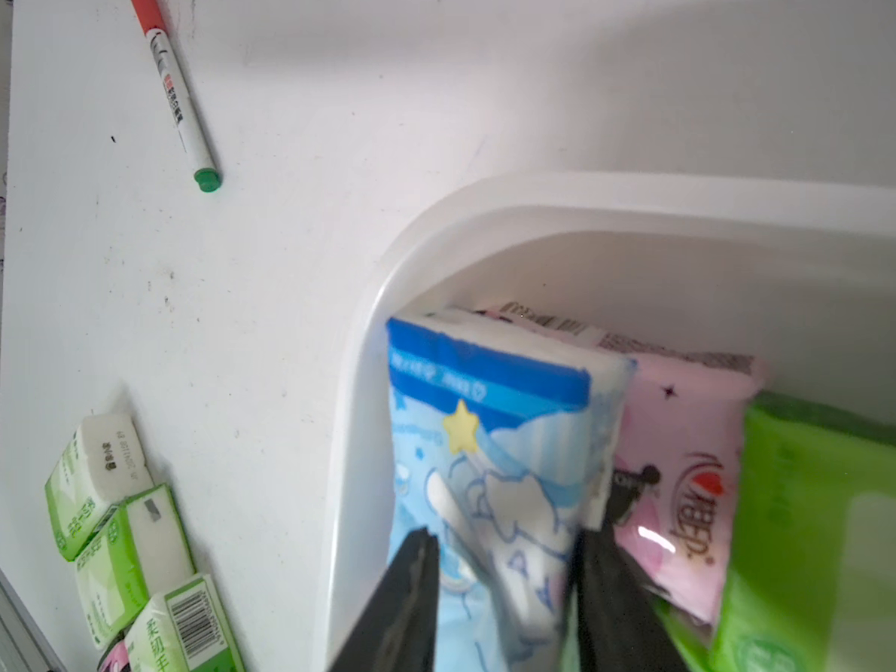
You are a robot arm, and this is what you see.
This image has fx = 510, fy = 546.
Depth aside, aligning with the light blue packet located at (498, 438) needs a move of 0.0 centimetres right and 2.7 centimetres up.
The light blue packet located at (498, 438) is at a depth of 8.4 centimetres.
